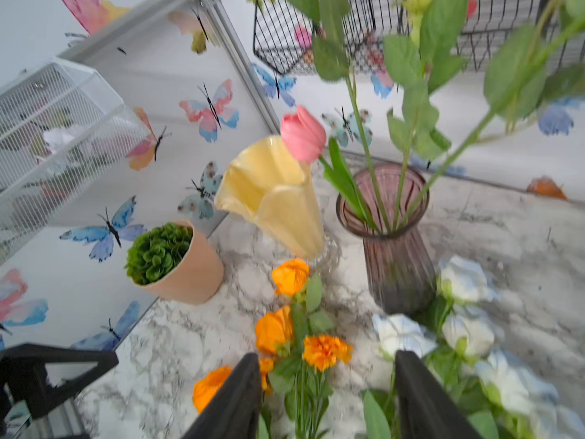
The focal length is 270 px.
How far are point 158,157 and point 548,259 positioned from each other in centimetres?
75.4

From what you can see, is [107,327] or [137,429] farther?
[107,327]

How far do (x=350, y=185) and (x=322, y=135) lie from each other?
0.062m

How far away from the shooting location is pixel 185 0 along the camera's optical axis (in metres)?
0.559

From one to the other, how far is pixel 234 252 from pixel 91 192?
0.970 feet

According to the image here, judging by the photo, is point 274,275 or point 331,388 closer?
point 331,388

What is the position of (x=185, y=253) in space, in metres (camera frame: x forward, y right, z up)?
(0.541, -0.199, -0.060)

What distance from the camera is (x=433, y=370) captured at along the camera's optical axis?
31.8 centimetres

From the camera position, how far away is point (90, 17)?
1.657 ft

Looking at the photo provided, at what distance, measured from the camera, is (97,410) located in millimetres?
547

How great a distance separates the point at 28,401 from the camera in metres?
0.262

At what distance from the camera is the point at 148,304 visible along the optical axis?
71.8 cm

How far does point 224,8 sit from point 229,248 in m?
0.493

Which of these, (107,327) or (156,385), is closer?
(156,385)

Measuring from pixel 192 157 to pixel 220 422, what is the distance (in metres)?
0.692

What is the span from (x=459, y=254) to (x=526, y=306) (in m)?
0.107

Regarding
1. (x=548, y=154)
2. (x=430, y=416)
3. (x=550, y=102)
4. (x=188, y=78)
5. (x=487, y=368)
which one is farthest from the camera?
(x=188, y=78)

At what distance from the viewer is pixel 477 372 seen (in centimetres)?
30.1

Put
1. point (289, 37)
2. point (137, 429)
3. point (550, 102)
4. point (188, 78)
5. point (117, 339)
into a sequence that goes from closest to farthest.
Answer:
point (550, 102) < point (137, 429) < point (289, 37) < point (188, 78) < point (117, 339)

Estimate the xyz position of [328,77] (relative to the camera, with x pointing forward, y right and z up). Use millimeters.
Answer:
(254, 35, 127)

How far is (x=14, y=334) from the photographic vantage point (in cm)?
55.7

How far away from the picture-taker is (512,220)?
1.347 feet

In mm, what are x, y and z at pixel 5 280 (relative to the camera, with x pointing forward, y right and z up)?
(530, -492, -98)
